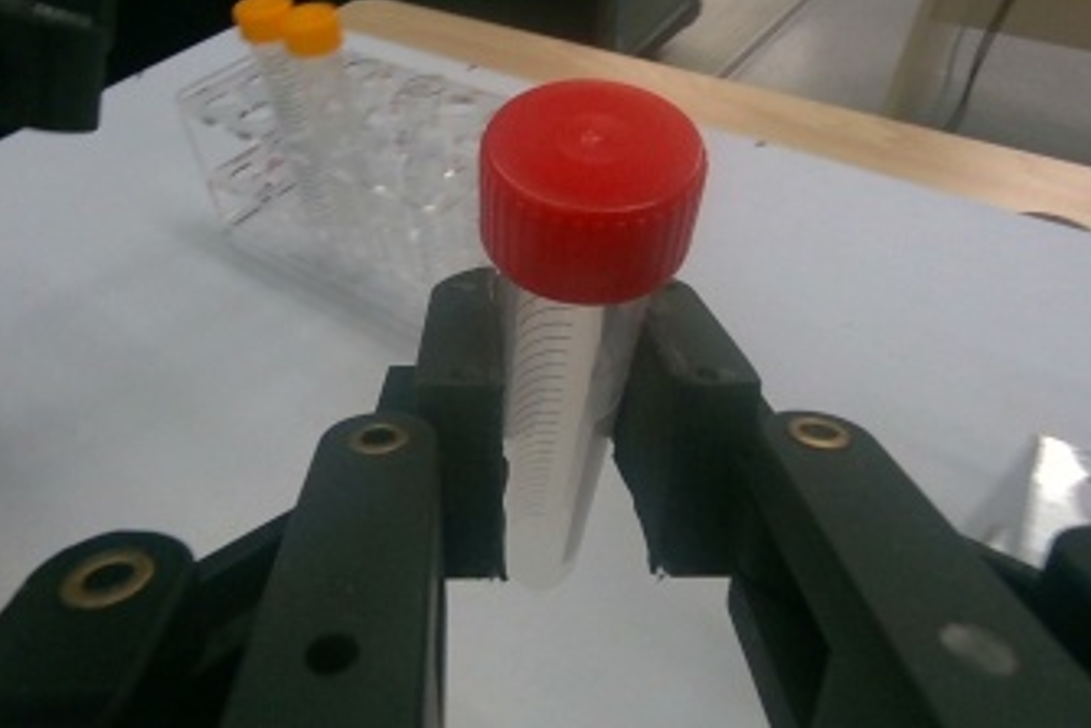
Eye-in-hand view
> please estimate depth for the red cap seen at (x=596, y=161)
Approximately 64 mm.
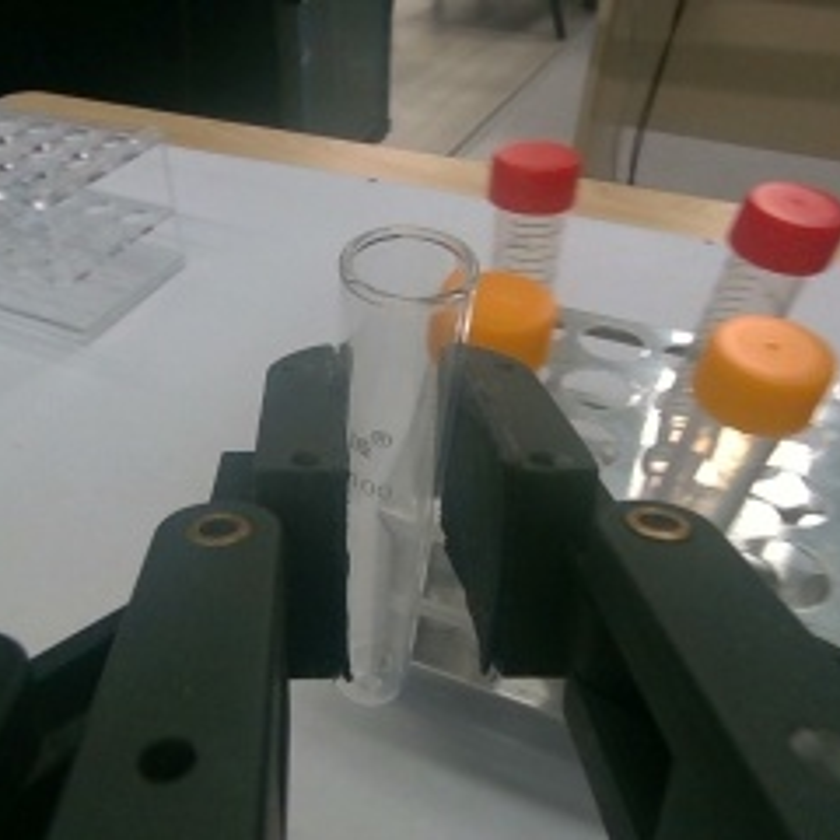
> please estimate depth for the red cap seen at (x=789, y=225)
Approximately 150 mm.
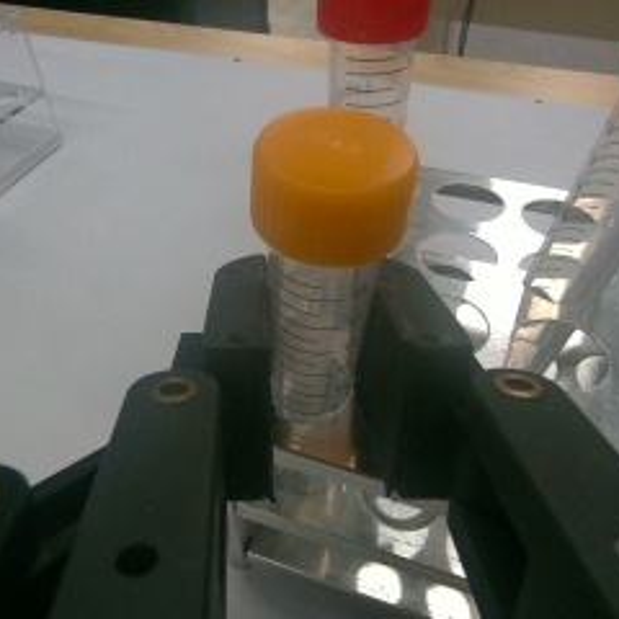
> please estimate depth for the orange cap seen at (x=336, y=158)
Approximately 65 mm.
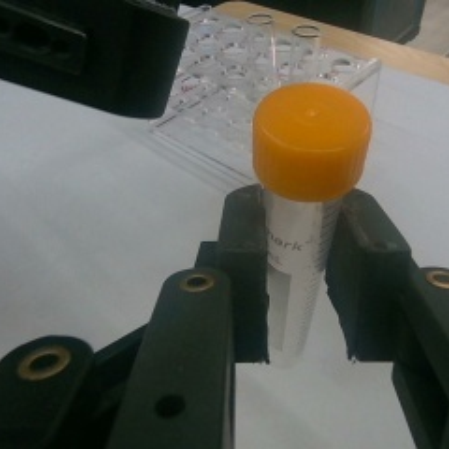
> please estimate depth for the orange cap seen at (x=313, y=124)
Approximately 60 mm.
